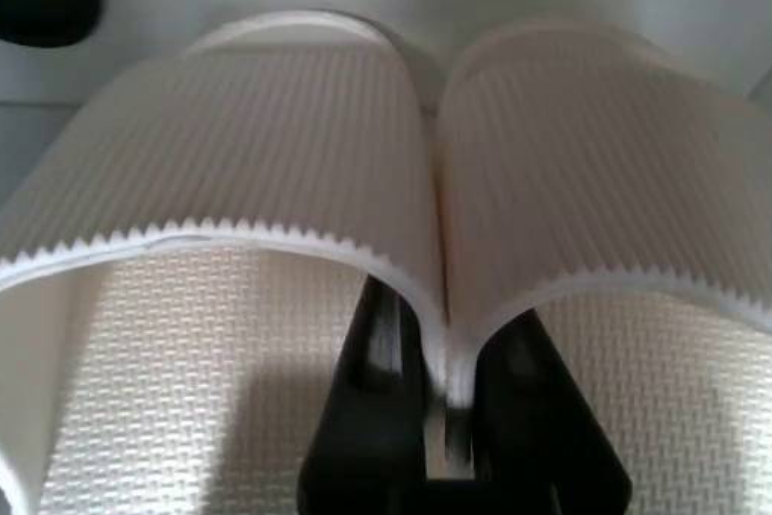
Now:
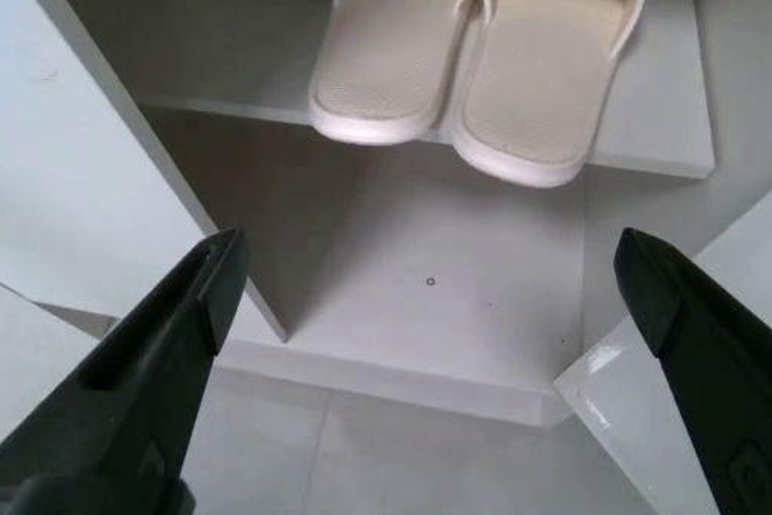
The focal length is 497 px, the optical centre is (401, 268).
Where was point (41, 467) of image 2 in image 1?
on the gripper
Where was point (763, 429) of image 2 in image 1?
on the gripper
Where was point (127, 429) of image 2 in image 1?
on the gripper
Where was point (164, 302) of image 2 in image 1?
on the gripper
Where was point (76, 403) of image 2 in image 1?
on the gripper
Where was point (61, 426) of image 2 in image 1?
on the gripper
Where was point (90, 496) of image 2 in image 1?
on the gripper
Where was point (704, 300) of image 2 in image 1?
on the gripper
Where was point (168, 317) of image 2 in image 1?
on the gripper
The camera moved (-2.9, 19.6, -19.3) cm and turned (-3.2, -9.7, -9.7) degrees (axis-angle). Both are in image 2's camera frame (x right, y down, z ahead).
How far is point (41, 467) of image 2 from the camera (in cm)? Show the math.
In image 1: it moves with the camera, so can't triangulate
Estimated depth: about 6.2 cm
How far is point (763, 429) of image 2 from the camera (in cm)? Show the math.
In image 1: it moves with the camera, so can't triangulate
Estimated depth: about 7.5 cm
